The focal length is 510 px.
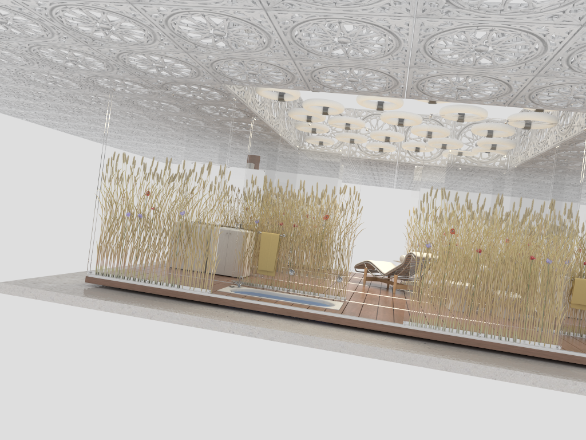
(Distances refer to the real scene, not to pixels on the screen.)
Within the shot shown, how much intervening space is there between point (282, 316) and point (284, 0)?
4.00 m

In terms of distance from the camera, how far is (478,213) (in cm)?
606

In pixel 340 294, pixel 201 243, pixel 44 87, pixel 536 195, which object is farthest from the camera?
pixel 44 87

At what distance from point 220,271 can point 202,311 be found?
237 centimetres

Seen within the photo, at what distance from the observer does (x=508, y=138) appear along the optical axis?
6015 mm

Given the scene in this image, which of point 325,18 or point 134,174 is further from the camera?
point 134,174

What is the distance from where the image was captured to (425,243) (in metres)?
6.17

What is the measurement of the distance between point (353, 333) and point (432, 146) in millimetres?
2455

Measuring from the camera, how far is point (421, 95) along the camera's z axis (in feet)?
20.3

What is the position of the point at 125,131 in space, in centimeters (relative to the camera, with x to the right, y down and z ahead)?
(-229, -121, 694)

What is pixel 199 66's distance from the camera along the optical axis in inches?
244

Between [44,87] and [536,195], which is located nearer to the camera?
[536,195]

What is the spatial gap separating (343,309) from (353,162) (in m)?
2.21

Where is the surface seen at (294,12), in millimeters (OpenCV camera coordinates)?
(12, -1699, 4167)

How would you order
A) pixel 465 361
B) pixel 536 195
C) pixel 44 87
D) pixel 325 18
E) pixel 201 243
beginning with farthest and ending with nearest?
1. pixel 44 87
2. pixel 201 243
3. pixel 536 195
4. pixel 465 361
5. pixel 325 18

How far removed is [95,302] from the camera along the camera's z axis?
623 cm

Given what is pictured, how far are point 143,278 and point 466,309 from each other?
4.17 metres

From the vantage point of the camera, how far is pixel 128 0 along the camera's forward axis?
14.3 ft

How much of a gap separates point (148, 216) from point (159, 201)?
0.26 meters

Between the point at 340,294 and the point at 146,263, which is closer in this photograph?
the point at 146,263

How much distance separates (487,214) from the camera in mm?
6041

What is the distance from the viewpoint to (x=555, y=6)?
349cm

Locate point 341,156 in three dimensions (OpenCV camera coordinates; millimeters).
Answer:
(736, -960, 7632)
